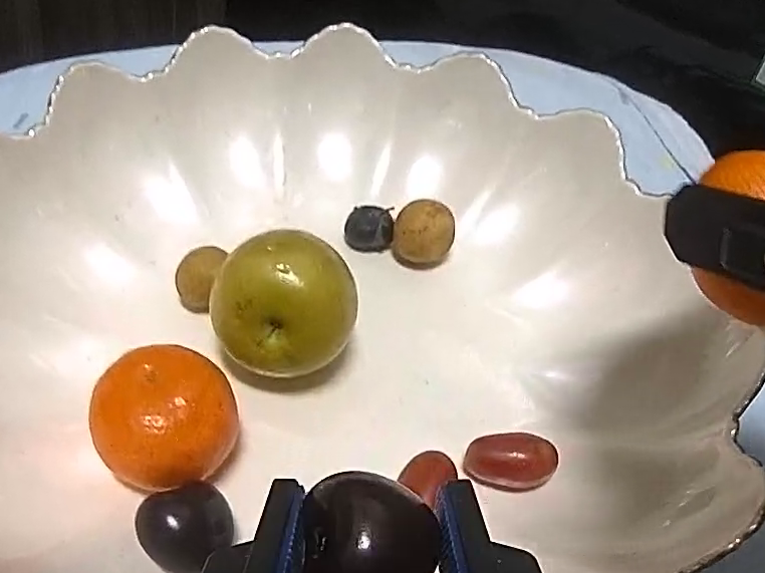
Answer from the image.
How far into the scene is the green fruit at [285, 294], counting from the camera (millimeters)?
183 mm.

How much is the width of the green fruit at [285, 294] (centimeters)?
Looks like 4.6 cm.

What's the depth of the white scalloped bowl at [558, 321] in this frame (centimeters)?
Somewhere near 23.7 cm.

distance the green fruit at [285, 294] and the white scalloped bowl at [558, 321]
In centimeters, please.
About 11.5 cm.

